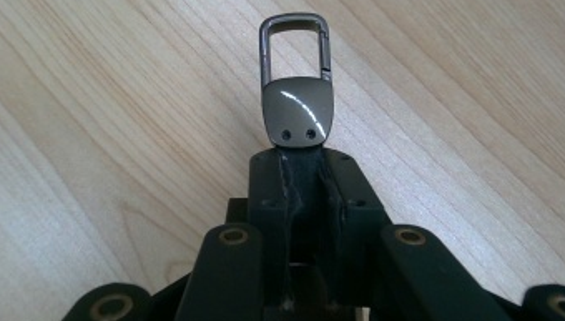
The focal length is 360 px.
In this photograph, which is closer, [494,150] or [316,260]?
[316,260]

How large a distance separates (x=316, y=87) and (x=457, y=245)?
0.315 ft

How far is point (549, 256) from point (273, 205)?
0.127 m

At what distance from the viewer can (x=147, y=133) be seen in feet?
0.462

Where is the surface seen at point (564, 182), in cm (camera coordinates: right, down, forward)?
(11.2, 0.9, 14.7)

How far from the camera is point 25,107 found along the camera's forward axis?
0.140 meters

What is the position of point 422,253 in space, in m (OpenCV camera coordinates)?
(0.026, 0.017, 0.067)

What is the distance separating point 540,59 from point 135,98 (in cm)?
16.8

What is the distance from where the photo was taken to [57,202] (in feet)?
0.446

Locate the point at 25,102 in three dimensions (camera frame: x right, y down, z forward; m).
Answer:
(-0.103, -0.023, 0.140)

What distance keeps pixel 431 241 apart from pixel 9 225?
0.485 feet

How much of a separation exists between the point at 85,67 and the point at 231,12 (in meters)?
0.064

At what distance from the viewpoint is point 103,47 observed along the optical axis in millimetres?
145

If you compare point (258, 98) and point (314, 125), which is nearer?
point (314, 125)

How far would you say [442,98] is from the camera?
14.9cm

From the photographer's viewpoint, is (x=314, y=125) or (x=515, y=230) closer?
(x=314, y=125)

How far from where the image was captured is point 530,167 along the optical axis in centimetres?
14.7

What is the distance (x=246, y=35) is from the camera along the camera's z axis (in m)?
0.148

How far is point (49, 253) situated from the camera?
0.437 ft

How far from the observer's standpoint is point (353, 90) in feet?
0.484

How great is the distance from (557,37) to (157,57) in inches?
6.58
